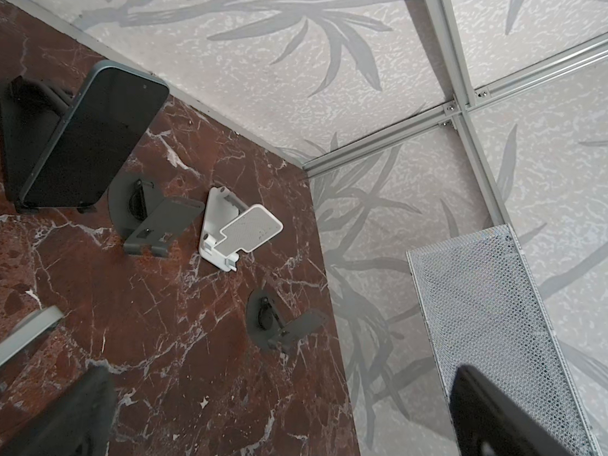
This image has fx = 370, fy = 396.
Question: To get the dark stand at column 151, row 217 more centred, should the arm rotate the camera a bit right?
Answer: no

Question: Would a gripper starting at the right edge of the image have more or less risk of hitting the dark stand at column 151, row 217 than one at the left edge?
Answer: less

